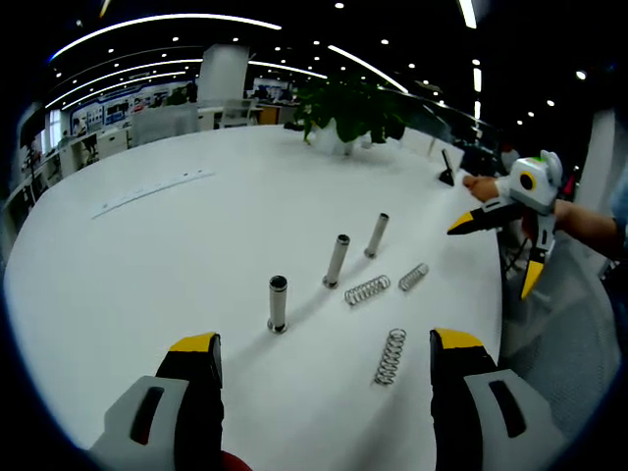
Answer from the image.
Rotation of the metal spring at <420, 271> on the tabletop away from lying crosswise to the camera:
35 deg
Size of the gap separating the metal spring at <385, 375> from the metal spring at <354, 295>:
4 cm
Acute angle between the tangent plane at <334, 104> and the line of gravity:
3 deg
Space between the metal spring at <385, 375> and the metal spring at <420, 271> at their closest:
5 cm
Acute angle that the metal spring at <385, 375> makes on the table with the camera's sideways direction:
64 deg
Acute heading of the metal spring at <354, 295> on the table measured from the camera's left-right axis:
28 deg
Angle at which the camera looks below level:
36 deg
